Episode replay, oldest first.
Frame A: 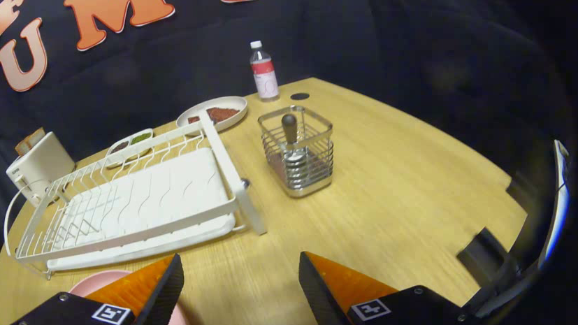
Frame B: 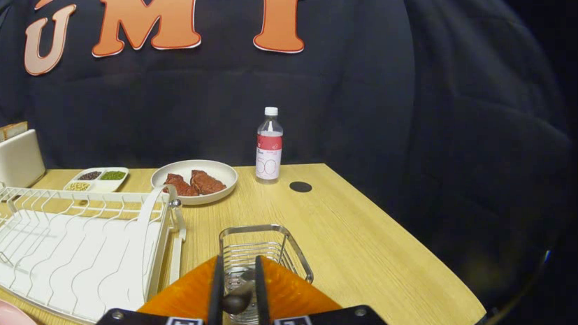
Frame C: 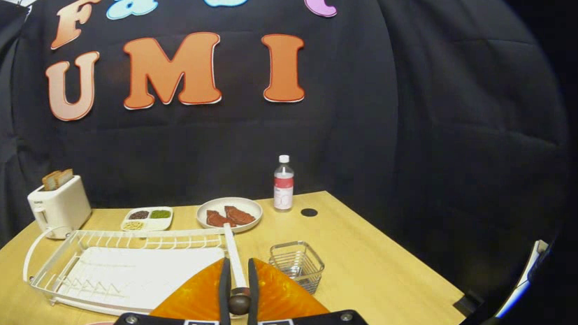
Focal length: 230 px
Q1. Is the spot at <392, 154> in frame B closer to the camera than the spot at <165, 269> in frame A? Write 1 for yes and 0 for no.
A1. 0

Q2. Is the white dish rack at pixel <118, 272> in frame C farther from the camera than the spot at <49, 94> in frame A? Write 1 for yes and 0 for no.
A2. 0

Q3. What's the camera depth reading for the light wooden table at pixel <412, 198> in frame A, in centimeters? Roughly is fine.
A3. ~26 cm

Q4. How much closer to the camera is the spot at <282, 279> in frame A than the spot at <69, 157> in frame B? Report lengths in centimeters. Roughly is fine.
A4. 29 cm

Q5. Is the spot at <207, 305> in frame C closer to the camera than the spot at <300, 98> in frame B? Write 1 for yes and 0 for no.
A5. 1

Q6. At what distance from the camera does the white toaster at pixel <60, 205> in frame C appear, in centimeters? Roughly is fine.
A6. ~36 cm

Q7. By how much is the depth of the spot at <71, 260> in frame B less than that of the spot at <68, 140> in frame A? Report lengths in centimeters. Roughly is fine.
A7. 36 cm

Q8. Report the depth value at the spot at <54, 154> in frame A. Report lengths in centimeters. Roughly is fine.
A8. ~37 cm

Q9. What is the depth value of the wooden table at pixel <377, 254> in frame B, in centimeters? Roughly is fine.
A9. ~29 cm

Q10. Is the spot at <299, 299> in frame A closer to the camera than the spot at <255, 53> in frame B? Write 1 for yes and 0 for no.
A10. 1

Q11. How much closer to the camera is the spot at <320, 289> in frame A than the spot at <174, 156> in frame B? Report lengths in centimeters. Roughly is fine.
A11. 50 cm

